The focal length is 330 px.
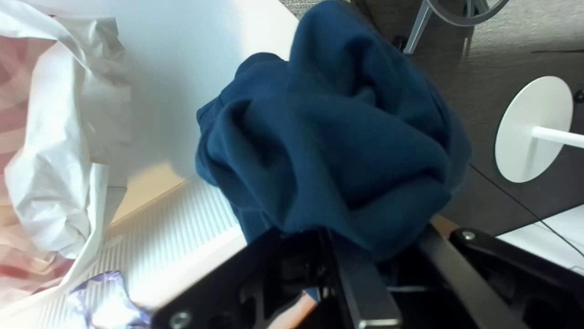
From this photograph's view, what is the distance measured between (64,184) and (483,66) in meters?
1.668

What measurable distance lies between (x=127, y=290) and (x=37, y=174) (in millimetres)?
127

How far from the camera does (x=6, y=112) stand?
0.306m

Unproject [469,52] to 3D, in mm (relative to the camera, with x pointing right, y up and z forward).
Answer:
(756, 488, 1442)

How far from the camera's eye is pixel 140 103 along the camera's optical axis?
385 mm

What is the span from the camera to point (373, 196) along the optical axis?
0.380 ft

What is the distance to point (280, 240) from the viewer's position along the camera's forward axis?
10.9 cm

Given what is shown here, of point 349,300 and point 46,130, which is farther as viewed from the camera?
point 46,130

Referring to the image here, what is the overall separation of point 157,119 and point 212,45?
0.111m

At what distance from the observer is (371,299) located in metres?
0.079

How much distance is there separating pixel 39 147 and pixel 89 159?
0.113 feet

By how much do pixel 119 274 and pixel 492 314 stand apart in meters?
0.334

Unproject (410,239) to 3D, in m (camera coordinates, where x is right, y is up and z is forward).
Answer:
(0.037, -0.023, 0.106)

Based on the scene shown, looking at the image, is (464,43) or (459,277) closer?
(459,277)

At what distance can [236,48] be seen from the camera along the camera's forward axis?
1.363ft

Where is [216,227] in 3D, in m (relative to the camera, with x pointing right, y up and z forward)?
(-0.075, -0.060, 0.326)

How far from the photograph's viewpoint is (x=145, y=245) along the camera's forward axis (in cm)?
35.3

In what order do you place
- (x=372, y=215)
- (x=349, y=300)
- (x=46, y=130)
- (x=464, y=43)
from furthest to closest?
1. (x=464, y=43)
2. (x=46, y=130)
3. (x=372, y=215)
4. (x=349, y=300)

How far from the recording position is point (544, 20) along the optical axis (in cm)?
152.6

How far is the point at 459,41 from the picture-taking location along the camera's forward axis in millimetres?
1403

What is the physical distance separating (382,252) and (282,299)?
0.120ft

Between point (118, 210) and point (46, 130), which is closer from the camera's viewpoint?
point (46, 130)

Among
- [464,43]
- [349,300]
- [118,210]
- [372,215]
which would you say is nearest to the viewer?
[349,300]
